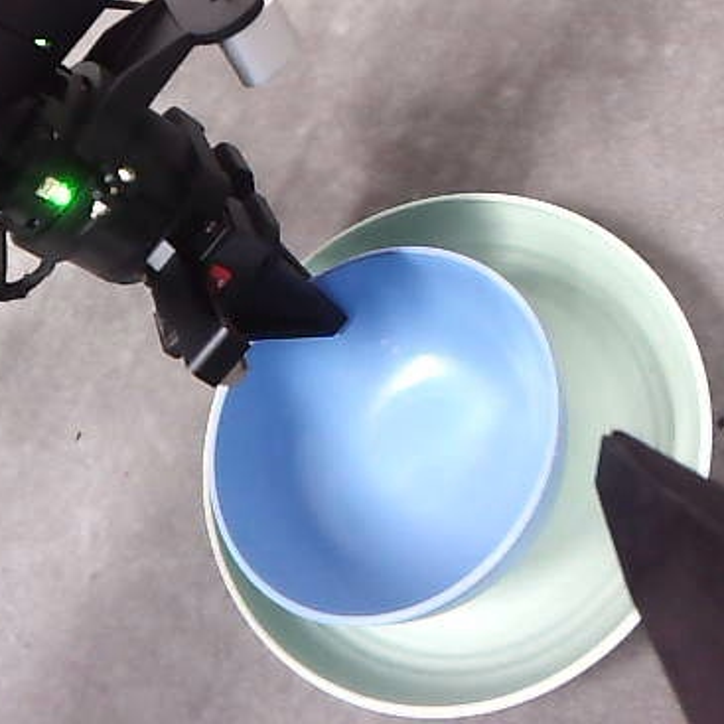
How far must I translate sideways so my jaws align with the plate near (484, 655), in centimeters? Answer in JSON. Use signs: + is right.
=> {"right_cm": 7.4}
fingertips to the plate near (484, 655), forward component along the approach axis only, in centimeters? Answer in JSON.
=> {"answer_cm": 13.4}
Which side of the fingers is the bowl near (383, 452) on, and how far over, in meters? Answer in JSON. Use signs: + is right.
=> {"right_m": 0.044}
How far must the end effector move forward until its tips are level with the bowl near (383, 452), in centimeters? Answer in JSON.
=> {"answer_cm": 19.2}
